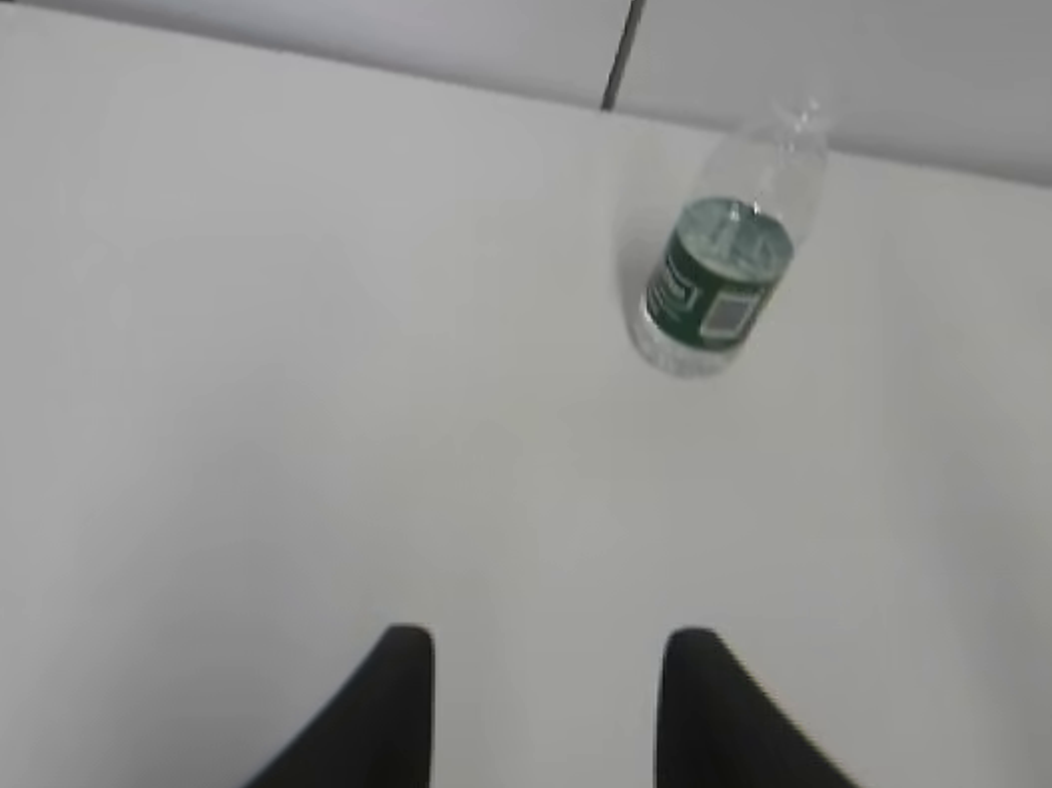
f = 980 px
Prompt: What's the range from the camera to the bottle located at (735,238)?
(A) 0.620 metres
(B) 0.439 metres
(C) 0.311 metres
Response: B

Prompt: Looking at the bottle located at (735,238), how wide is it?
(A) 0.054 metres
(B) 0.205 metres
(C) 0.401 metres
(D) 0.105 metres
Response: A

